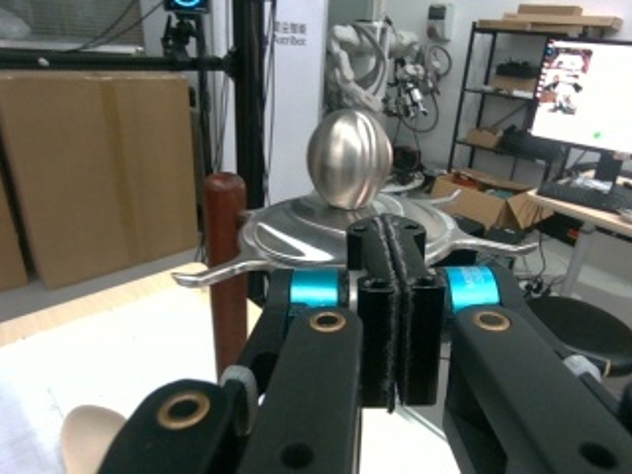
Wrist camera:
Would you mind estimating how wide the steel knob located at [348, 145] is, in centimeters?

3.0

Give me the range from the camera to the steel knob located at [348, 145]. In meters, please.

0.144

